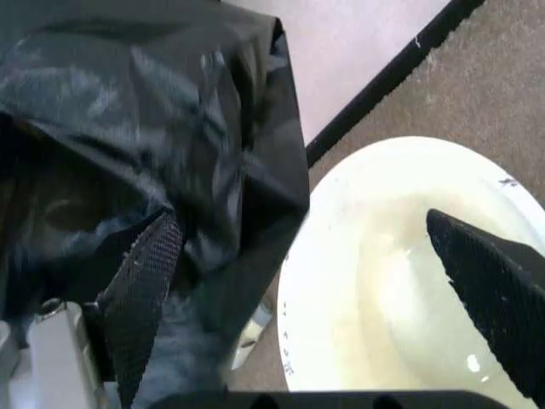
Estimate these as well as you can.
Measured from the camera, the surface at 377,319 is 383 mm away.
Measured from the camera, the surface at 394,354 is 366 mm away.
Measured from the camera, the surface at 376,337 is 371 mm away.
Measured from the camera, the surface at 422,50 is 496 mm away.
